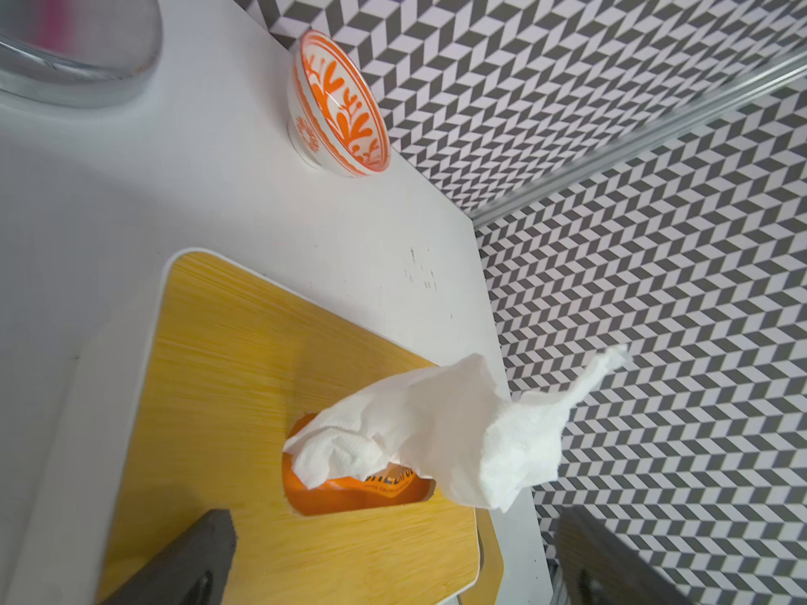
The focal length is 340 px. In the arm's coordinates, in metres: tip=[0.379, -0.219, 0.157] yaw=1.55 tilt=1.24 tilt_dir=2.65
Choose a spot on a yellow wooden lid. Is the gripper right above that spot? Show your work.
Yellow wooden lid: at (232, 377)
Going straight down, the gripper lands at: (287, 521)
Offset right in the image ~ -0.032 m
Offset up in the image ~ 0.038 m
Image right, in the arm's axes = (cos(yaw), sin(yaw)) = (cos(1.55), sin(1.55)) = (0.021, 1.000)
Image up, in the arm's axes = (-sin(yaw), cos(yaw)) = (-1.000, 0.021)
Move = offset right * image right + offset up * image up = -0.032 * (0.021, 1.000) + 0.038 * (-1.000, 0.021) = (-0.039, -0.031) m
Target = tip + move = (0.379, -0.219) + (-0.039, -0.031) = (0.340, -0.250) m
Length of the move = sqrt((-0.039)**2 + (-0.031)**2) = 0.050 m
Lined up (within 0.02 m)? 0.050 >= 0.02, so no
